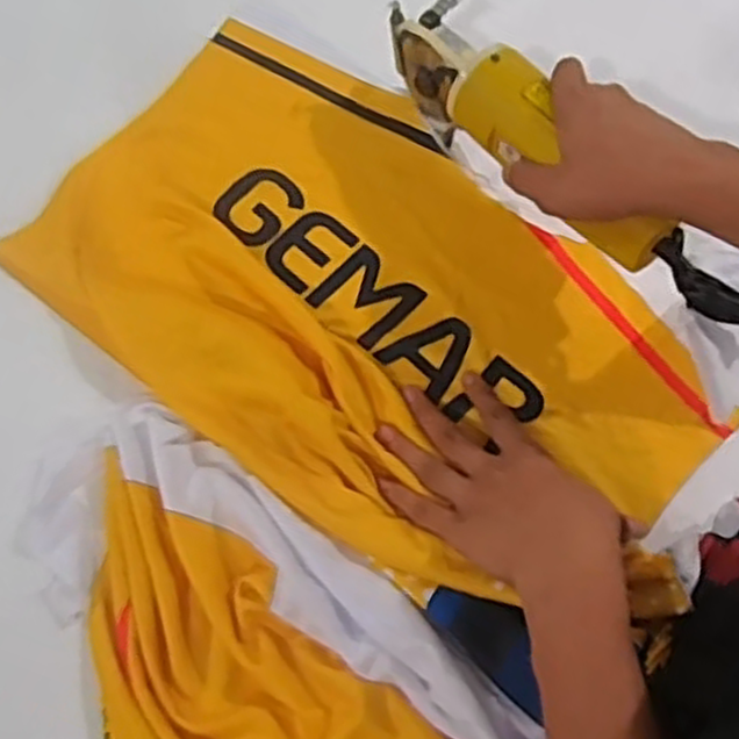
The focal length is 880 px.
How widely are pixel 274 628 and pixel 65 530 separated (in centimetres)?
14.6

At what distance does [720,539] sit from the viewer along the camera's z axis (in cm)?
54.4

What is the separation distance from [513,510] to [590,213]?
180mm

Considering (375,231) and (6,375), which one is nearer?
(375,231)

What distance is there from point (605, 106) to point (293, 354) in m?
0.239

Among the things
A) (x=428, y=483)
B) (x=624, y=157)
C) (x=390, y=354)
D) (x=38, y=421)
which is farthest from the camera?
(x=38, y=421)

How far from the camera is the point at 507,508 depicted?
0.479 m

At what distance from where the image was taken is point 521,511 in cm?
47.0

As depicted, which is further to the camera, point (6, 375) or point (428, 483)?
point (6, 375)

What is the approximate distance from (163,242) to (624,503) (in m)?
0.363

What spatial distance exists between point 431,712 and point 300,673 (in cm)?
8.0

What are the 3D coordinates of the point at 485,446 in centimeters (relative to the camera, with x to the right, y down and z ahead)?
(7.2, 4.8, 55.1)

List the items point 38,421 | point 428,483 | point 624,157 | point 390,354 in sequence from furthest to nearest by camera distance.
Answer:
point 38,421 → point 390,354 → point 428,483 → point 624,157

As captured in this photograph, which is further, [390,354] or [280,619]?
[390,354]

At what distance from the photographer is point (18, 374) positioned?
0.717m

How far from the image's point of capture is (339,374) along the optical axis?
57.6 cm

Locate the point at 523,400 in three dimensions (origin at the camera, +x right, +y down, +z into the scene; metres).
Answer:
(0.103, 0.021, 0.590)

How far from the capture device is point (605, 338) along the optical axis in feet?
1.994

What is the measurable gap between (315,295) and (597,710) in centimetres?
33.1

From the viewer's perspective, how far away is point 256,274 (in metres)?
0.601

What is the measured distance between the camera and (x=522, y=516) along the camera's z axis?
468 mm

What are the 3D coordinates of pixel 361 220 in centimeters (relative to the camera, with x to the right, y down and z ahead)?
(-0.5, -10.7, 63.8)

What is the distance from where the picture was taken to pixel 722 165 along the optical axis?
46.3cm
